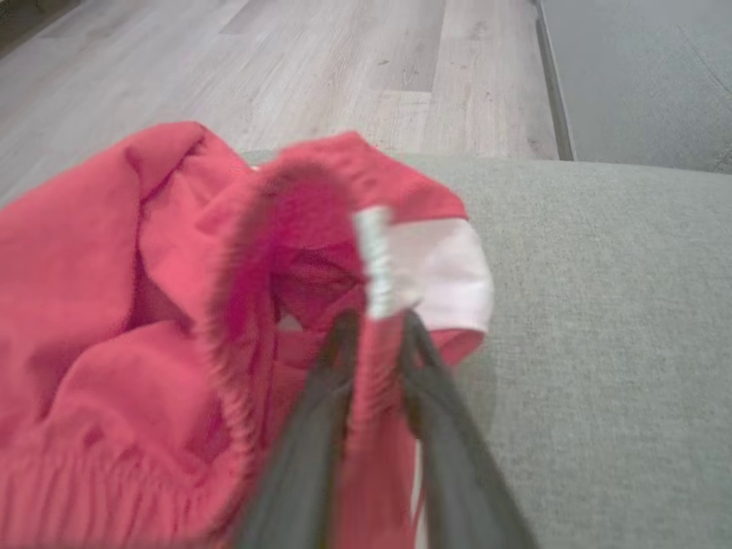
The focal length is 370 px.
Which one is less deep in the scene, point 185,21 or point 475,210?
Pretty sure it's point 475,210.
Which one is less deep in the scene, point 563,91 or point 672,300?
Pretty sure it's point 672,300.
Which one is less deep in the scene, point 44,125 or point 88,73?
Pretty sure it's point 44,125.
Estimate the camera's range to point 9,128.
Roughly 1.022 m from the viewpoint.
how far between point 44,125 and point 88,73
Best guess: 0.273 m.
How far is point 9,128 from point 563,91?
Around 1.401 m.
